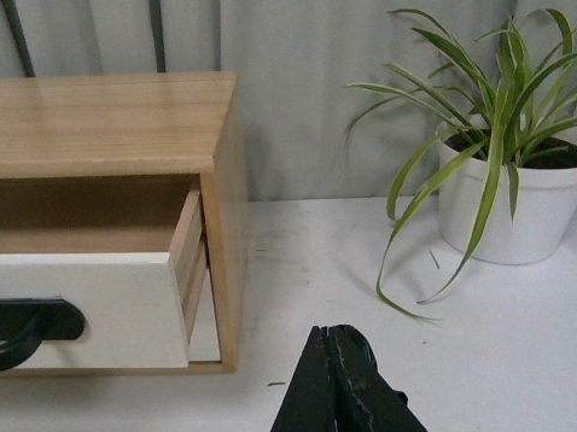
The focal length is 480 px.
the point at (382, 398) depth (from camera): 76 mm.
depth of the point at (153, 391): 402 mm.
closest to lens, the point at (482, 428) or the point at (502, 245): The point at (482, 428).
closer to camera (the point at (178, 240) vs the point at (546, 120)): The point at (178, 240).
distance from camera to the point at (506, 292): 523 mm.
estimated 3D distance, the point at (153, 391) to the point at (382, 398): 372 mm.
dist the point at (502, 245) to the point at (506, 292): 56 mm.
